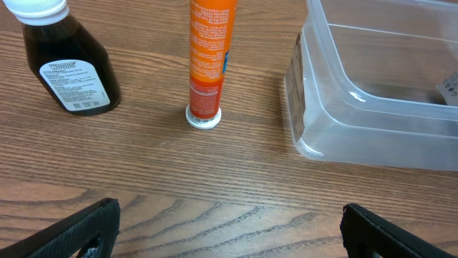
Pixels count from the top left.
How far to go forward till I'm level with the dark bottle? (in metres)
roughly 0.091 metres
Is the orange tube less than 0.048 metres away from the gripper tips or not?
no
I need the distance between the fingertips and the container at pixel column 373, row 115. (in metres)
roughly 0.120 metres
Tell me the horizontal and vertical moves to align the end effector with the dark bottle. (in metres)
0.110 metres left / 0.048 metres up
